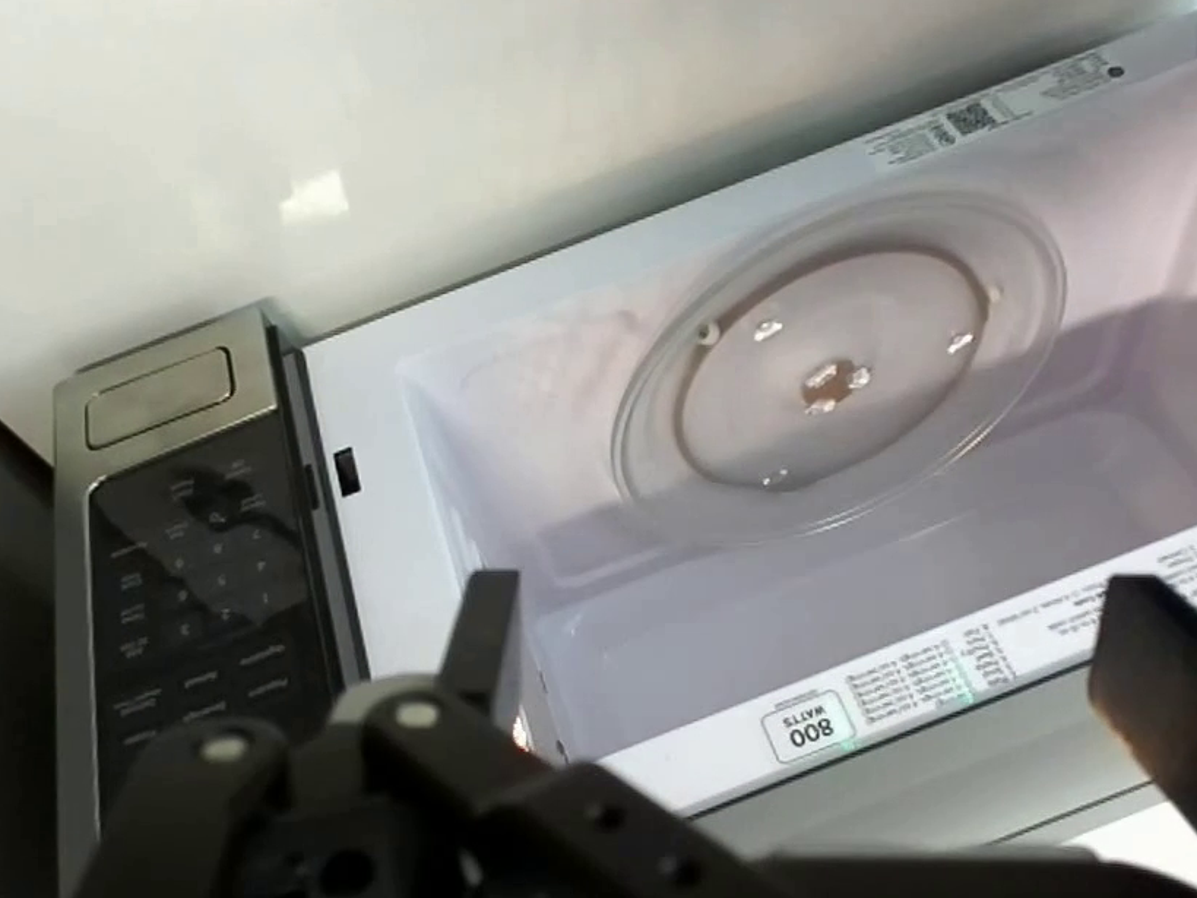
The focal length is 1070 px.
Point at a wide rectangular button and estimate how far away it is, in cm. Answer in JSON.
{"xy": [189, 386], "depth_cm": 46.6}
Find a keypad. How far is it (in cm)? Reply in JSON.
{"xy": [208, 628], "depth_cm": 40.1}
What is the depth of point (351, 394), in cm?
49.1
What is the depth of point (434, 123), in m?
0.461
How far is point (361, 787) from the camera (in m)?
0.112
